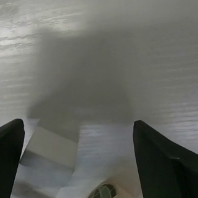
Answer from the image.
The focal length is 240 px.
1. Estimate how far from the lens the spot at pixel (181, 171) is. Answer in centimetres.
7.8 cm or so.
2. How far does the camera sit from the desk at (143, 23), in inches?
Estimated at 5.3 in.
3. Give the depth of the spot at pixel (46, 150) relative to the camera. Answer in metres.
Estimated at 0.147 m.
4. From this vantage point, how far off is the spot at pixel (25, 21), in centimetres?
13.5 cm.
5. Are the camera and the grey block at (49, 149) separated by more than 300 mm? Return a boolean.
False
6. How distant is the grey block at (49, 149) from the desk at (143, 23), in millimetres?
About 93 mm, straight-line.
